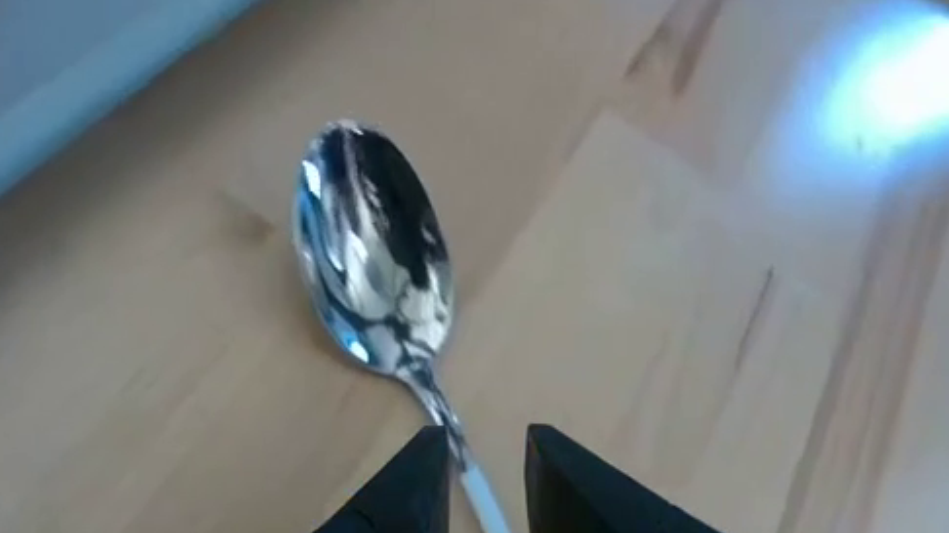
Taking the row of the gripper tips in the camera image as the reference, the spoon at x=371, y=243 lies above it.
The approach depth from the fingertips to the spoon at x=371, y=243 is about 3.7 cm.
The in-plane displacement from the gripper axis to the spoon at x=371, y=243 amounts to 2.1 cm to the left and 3.0 cm up.
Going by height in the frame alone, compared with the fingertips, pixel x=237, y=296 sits higher.
